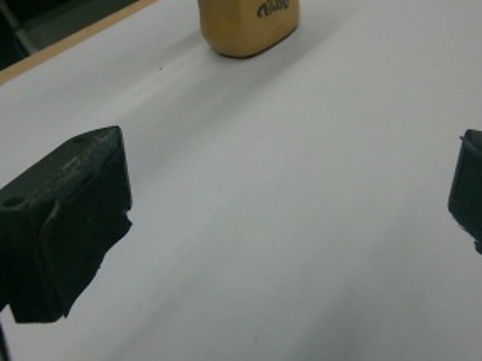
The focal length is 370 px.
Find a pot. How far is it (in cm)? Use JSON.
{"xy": [244, 4], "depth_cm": 26.1}
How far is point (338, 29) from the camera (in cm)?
29.9
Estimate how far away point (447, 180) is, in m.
0.17
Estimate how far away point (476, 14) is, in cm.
27.5
